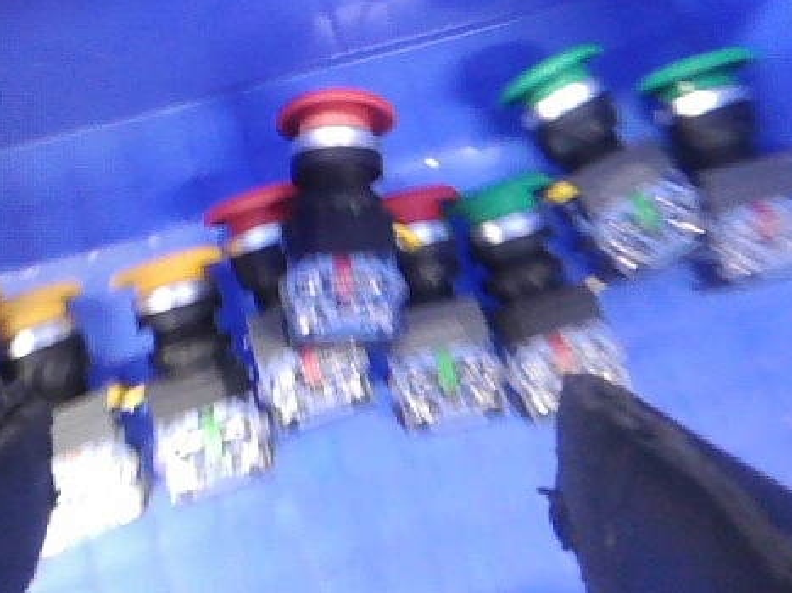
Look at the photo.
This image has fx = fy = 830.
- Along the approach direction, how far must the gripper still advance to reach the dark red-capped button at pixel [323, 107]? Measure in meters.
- Approx. 0.156 meters
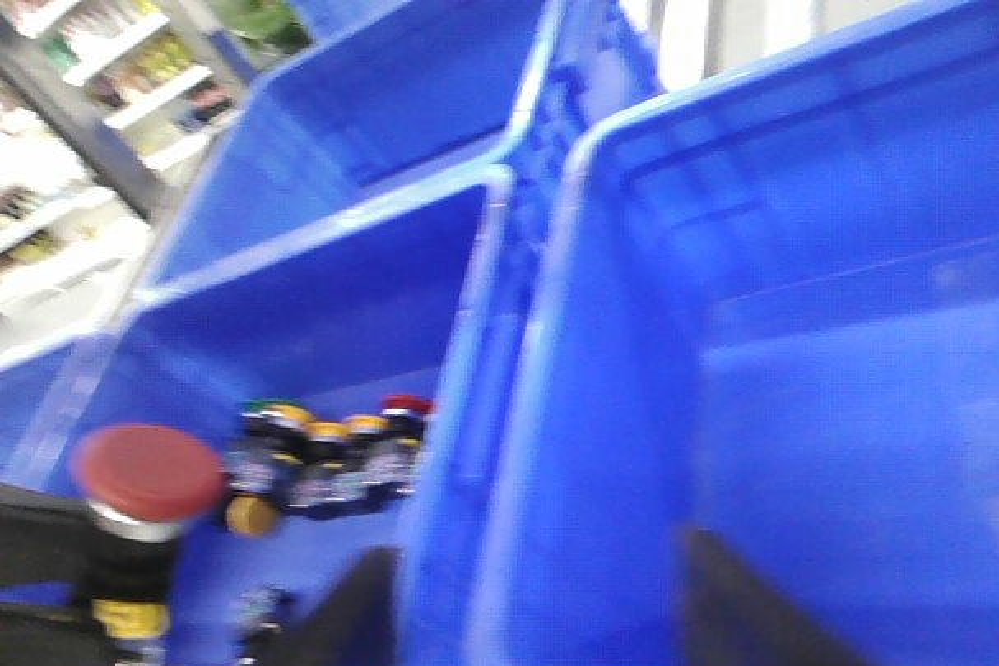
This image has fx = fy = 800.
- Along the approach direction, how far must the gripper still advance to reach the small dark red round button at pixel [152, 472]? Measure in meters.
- Approx. 0.166 meters
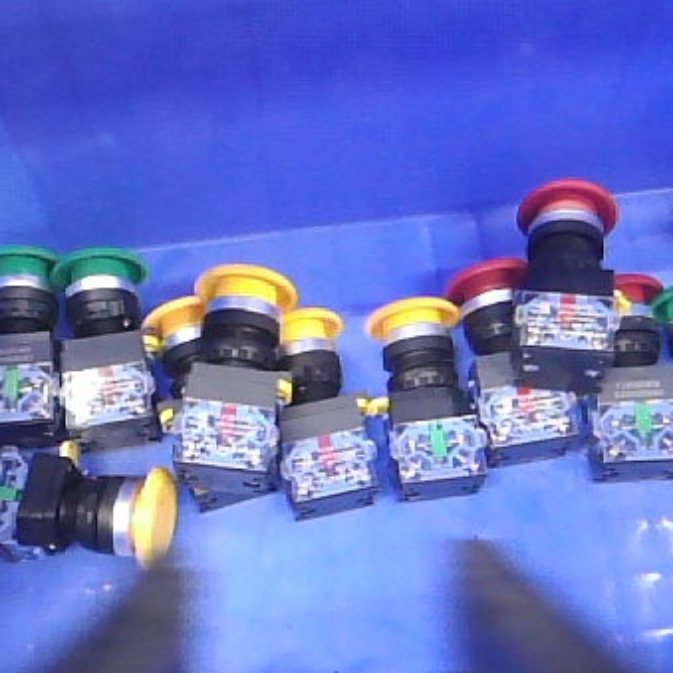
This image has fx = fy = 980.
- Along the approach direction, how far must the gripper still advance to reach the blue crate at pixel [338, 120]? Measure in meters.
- Approx. 0.284 meters
